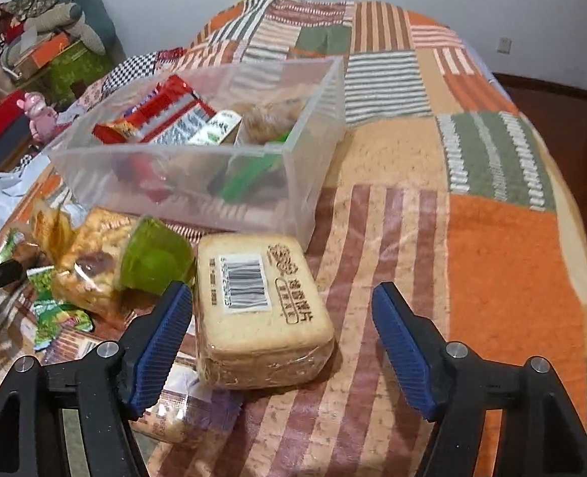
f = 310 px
- Which is further off, the spot at column 209, row 38 or the spot at column 156, row 268?
- the spot at column 209, row 38
- Are the camera and the spot at column 264, row 228 separated by more than 5 inches?
- Yes
- What's the length of the vector from the spot at column 209, row 38 to the spot at column 85, row 103, in inches? Round it.
- About 29 inches apart.
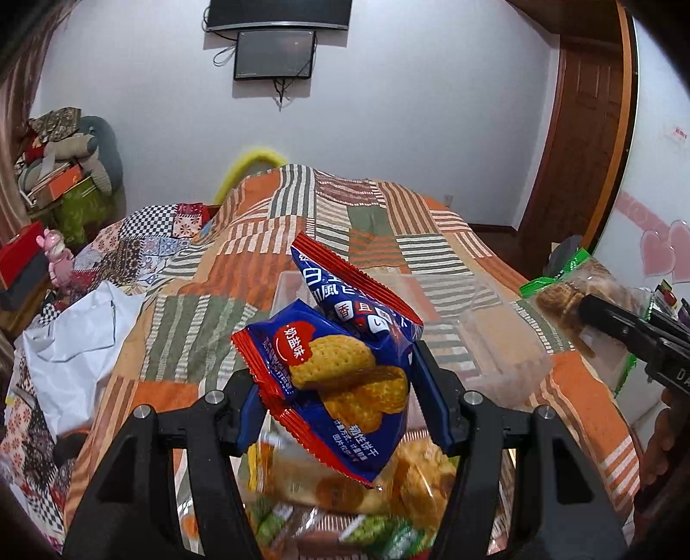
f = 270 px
- Which is further off, the spot at column 253, row 297 or the spot at column 363, row 254?
- the spot at column 363, row 254
- Are the camera and the spot at column 230, row 186 separated by more than 20 inches?
- Yes
- What's the length of the vector from the spot at column 230, row 186 to the spot at column 427, row 80, in inches? Round it.
- About 52 inches apart.
